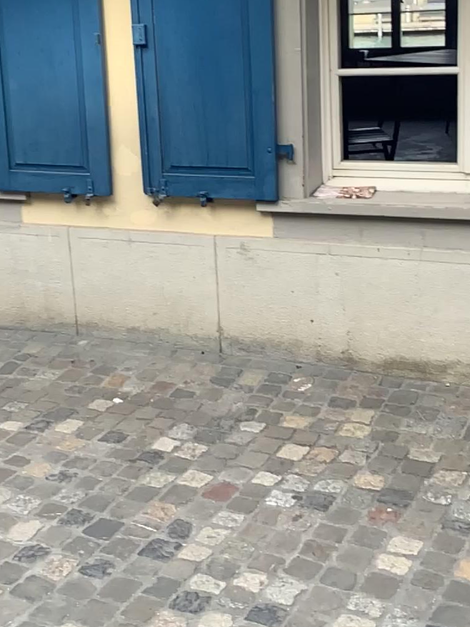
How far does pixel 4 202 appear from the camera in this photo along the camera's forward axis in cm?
429

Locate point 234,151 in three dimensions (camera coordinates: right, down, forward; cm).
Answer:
(0, -62, 377)

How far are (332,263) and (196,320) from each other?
0.65 m

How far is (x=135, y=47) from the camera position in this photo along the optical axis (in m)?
3.80

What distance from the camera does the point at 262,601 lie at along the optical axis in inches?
101

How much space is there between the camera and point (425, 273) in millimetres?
3671

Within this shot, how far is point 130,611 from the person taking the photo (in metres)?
2.54

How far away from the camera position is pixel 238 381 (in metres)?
3.81

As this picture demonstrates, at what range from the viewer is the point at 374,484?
3081 millimetres

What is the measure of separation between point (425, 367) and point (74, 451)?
134 cm

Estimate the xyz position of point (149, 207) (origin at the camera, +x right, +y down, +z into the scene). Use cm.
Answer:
(-34, -43, 400)

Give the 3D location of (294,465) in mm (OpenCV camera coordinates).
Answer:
(189, 475, 3206)

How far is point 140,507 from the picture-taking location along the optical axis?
3003mm

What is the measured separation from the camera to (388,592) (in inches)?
101
